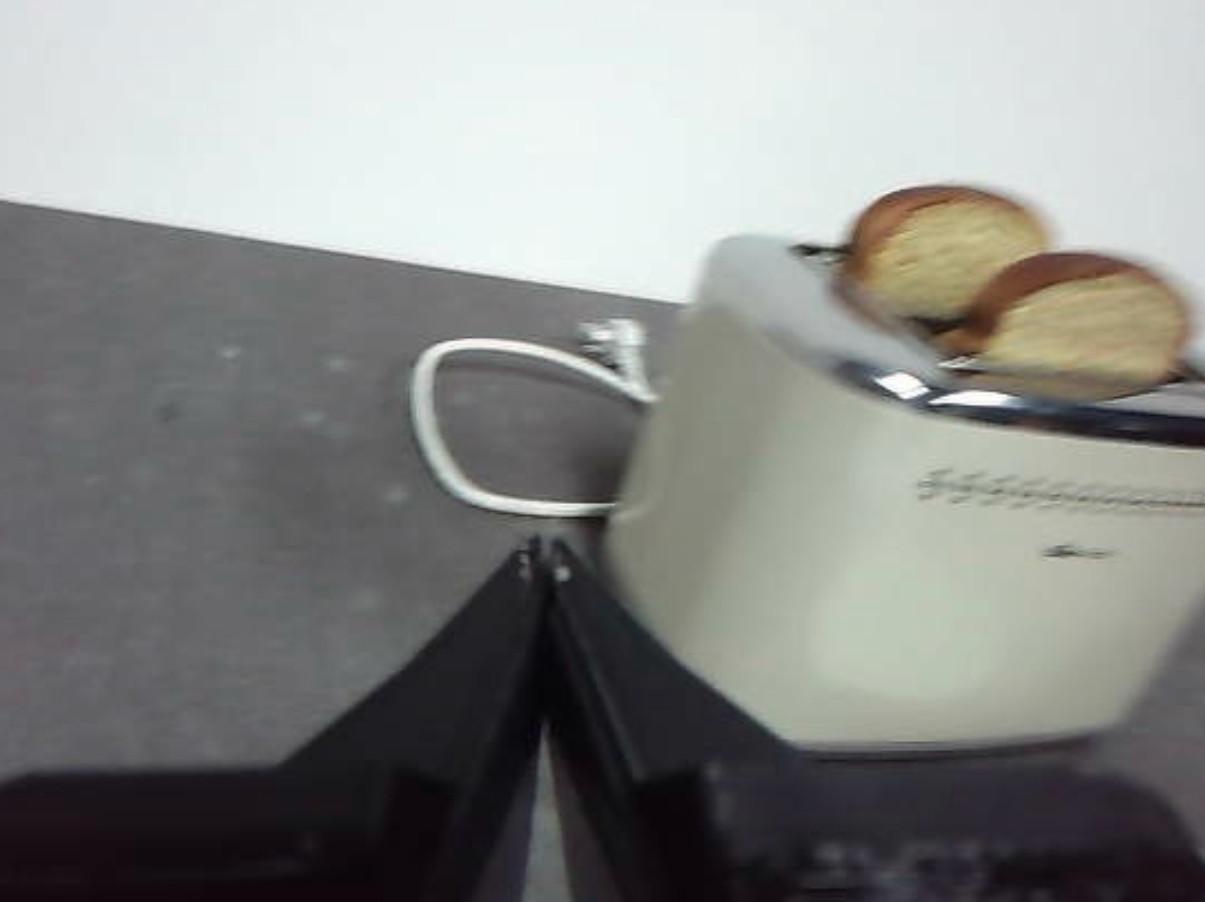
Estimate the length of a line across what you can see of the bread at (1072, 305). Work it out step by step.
Physical size ≈ 4.5 cm
Edge pixels: (1063, 371), (1081, 252)
Size in pixels = √((1081 − 1063)² + (371 − 252)²) = 120 px
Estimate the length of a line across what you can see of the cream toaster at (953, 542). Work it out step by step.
Physical size ≈ 24.3 cm
Edge pixels: (639, 439), (1185, 619)
Size in pixels = √((1185 − 639)² + (619 − 439)²) = 575 px
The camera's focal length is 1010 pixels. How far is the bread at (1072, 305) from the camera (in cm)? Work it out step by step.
Depth = focal length × physical size ÷ size in pixels = 1010 × 4.5 ÷ 120 = 37.9 cm
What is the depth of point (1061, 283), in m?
0.363
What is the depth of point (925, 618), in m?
0.383
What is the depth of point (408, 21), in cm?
74.4
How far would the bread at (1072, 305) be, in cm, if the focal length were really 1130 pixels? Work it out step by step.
Depth = focal length × physical size ÷ size in pixels = 1130 × 4.5 ÷ 120 = 42.4 cm
